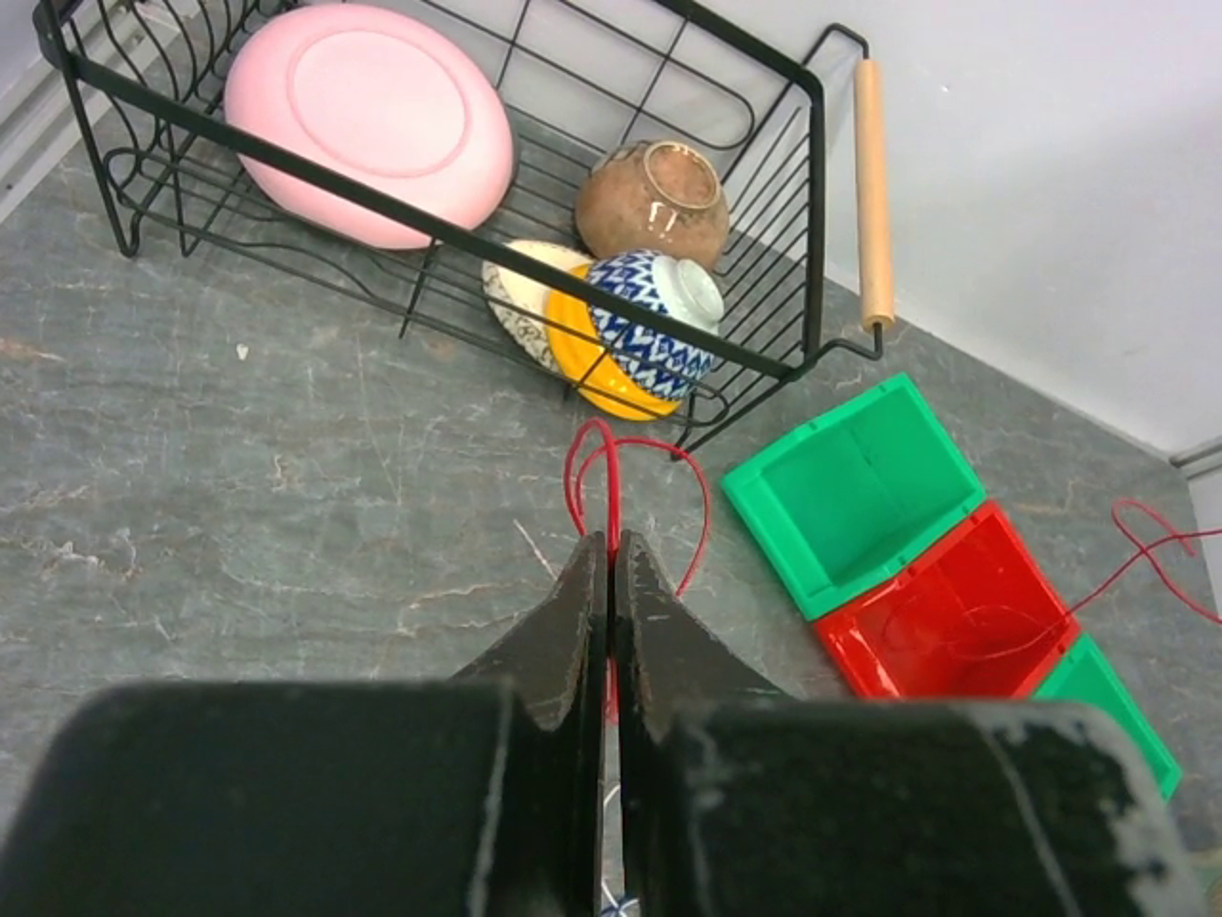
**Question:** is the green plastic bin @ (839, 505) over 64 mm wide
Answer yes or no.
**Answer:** Yes

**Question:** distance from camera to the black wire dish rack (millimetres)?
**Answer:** 624

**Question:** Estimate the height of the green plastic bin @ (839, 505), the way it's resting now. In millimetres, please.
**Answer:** 77

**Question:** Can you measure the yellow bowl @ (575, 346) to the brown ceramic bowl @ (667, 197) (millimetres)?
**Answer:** 144

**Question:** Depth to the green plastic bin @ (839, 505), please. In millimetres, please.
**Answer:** 619

